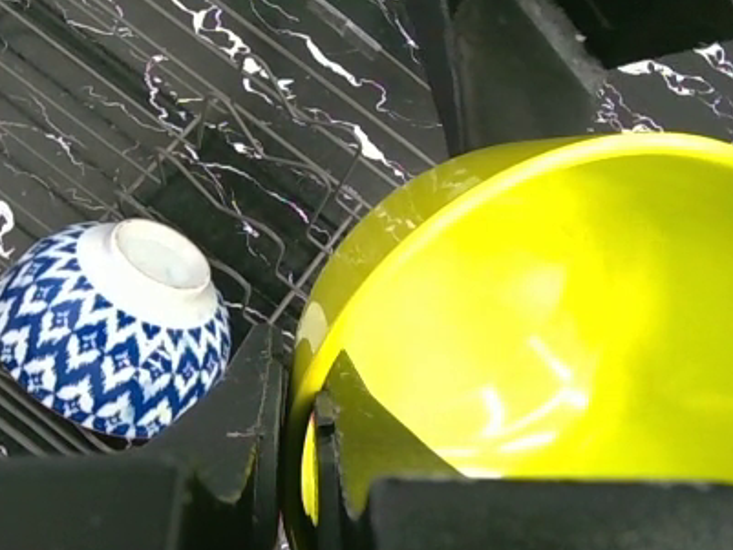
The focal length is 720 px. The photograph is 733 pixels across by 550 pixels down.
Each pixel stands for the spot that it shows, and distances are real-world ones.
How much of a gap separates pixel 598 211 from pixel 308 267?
28.7cm

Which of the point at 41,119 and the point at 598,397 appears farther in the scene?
the point at 41,119

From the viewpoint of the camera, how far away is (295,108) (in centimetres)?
46.7

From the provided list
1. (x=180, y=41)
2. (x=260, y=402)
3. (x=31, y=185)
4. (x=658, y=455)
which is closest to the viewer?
(x=260, y=402)

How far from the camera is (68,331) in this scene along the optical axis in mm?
281

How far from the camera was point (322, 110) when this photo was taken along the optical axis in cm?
47.3

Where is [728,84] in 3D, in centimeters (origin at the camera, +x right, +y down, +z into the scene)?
(28.8, -15.2, 58.4)

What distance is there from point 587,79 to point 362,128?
0.30 m

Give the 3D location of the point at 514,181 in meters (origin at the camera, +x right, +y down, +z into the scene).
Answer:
(0.022, -0.014, 0.106)

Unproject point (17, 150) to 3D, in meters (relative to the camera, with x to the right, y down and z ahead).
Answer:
(-0.208, -0.074, 0.406)

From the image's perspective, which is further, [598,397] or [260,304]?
[260,304]

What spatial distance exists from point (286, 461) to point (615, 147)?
0.07 meters

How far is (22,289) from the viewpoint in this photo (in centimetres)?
29.0

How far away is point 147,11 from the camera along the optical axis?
18.06 inches

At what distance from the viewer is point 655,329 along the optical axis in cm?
16.6

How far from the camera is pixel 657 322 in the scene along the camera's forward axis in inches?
6.52

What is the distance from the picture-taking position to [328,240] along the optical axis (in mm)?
444

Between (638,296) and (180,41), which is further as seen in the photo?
(180,41)

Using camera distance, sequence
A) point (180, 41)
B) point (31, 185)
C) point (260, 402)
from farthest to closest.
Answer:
point (180, 41) → point (31, 185) → point (260, 402)

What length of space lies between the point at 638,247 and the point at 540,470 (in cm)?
5.9

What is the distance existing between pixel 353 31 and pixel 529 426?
38.6 centimetres

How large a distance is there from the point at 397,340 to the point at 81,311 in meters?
0.17

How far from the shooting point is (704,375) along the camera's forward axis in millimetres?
160
